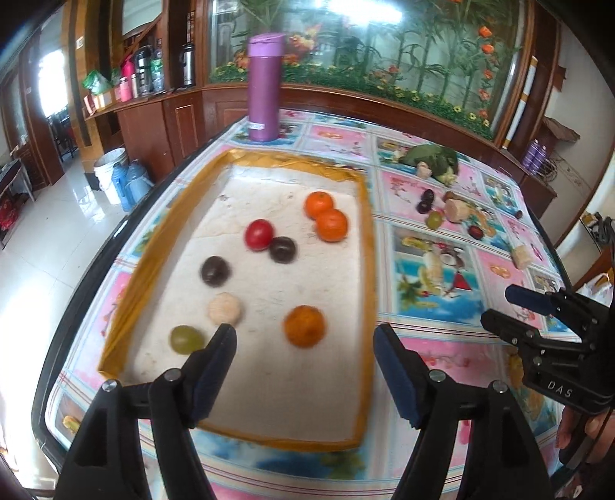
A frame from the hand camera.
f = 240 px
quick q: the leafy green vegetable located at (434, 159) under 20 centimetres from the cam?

no

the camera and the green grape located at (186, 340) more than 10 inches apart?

no

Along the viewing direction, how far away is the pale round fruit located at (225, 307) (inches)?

6.9 inches

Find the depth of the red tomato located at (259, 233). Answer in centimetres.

21.9 centimetres

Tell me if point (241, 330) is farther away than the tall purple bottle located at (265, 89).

no

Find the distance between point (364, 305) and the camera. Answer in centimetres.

19.1 centimetres

